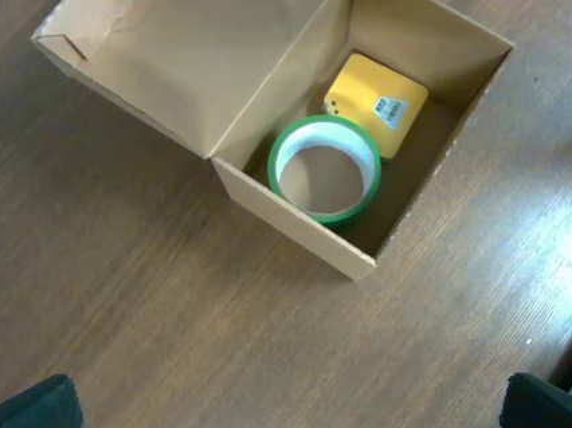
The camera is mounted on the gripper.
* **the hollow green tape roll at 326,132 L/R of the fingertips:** Right.
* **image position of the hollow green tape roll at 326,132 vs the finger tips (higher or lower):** Higher.
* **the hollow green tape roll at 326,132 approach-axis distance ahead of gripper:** 31cm.
